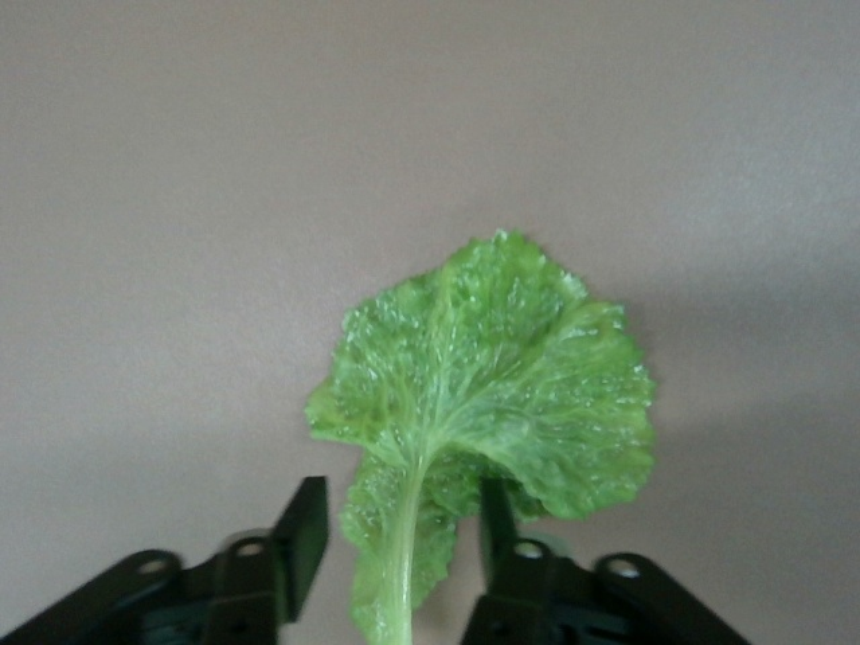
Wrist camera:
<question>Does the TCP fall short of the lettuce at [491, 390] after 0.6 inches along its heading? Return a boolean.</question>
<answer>True</answer>
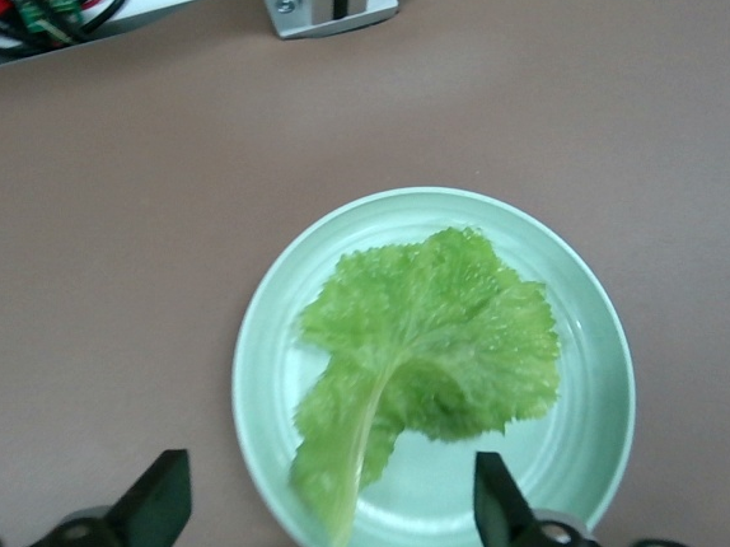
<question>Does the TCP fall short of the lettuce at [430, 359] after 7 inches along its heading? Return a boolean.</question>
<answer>False</answer>
